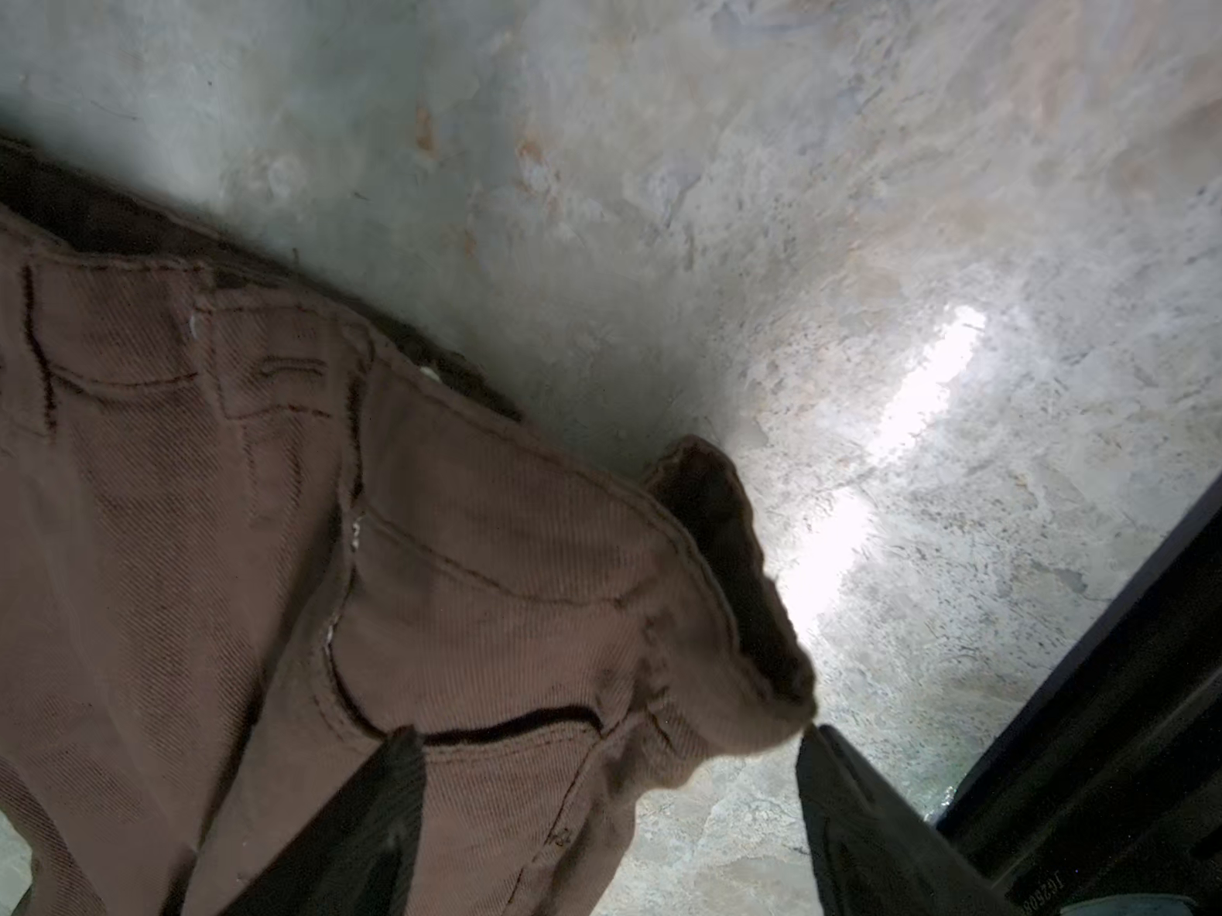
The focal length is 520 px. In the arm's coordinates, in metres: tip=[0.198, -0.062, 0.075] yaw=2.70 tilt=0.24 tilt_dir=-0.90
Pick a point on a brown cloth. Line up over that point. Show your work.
Brown cloth: pixel (245, 549)
Spot straight below the gripper: (650, 547)
Error right in the picture ~ -0.131 m
Error up in the picture ~ -0.007 m
Picture right, in the arm's axes = (cos(yaw), sin(yaw)) = (cos(2.70), sin(2.70)) = (-0.904, 0.427)
Picture up, in the arm's axes = (-sin(yaw), cos(yaw)) = (-0.427, -0.904)
Move = error right * picture right + error up * picture up = -0.131 * (-0.904, 0.427) + (-0.007) * (-0.427, -0.904) = (0.121, -0.050) m
New position = tip + move = (0.198, -0.062) + (0.121, -0.050) = (0.319, -0.112) m
Length of the move = sqrt(0.121**2 + (-0.050)**2) = 0.131 m
Lined up before the move (within 0.02 m)? 0.131 >= 0.02, so no
